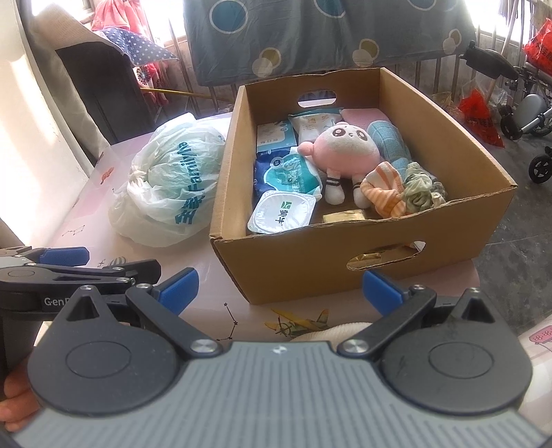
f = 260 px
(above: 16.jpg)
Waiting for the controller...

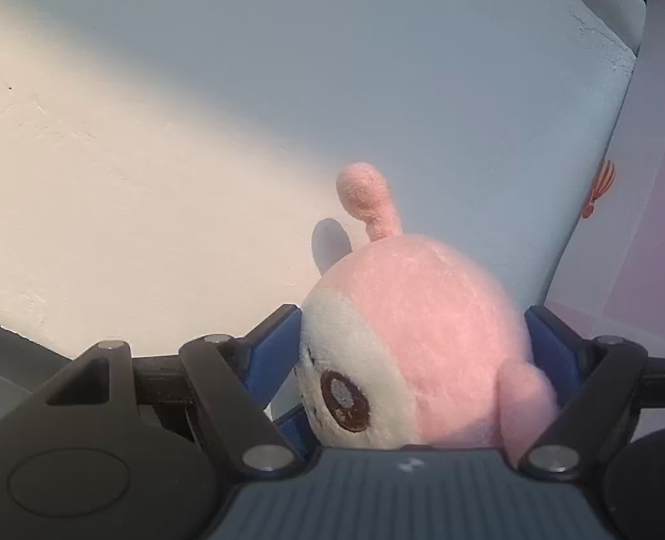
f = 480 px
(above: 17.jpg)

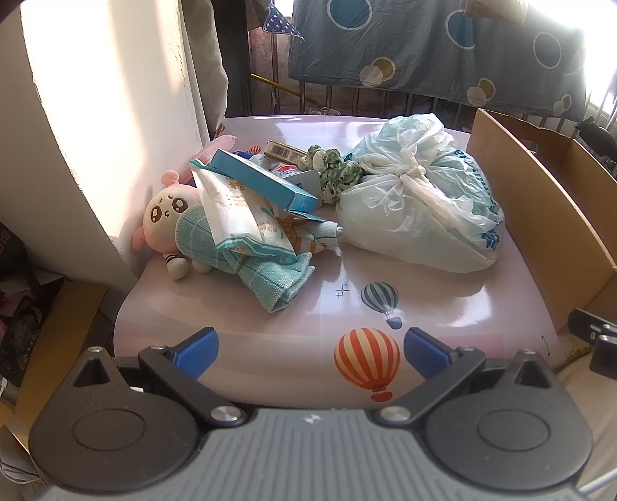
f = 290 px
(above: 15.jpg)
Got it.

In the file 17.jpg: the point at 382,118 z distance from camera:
0.20 m
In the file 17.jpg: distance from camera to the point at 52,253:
0.18 m
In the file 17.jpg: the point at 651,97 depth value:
0.21 m
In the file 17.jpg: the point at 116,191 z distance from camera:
0.18 m
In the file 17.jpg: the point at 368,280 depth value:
0.12 m
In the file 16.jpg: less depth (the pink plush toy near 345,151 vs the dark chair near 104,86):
The pink plush toy
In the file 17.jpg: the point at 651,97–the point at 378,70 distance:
0.15 m
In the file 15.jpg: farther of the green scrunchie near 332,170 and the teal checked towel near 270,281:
The green scrunchie
